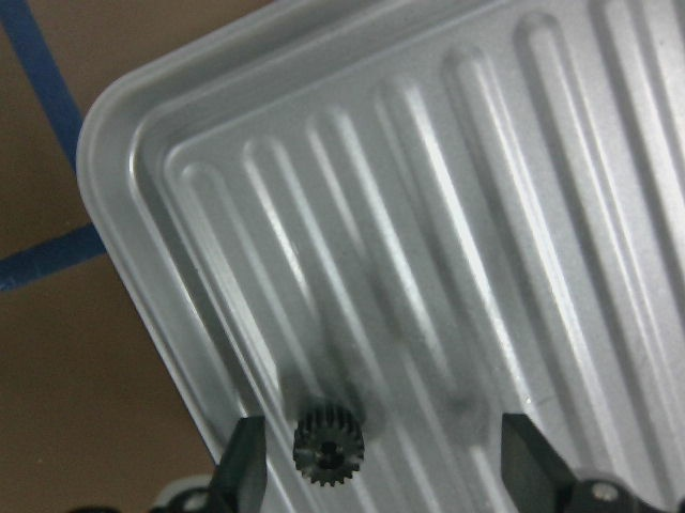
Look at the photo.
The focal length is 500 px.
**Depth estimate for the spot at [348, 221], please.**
It's roughly 14.6 cm from the lens.

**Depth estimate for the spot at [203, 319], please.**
It's roughly 15.4 cm from the lens.

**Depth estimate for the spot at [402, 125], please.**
It's roughly 13.9 cm from the lens.

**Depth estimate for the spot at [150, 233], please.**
It's roughly 14.8 cm from the lens.

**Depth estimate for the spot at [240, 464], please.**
It's roughly 12.2 cm from the lens.

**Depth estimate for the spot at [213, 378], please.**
It's roughly 15.6 cm from the lens.

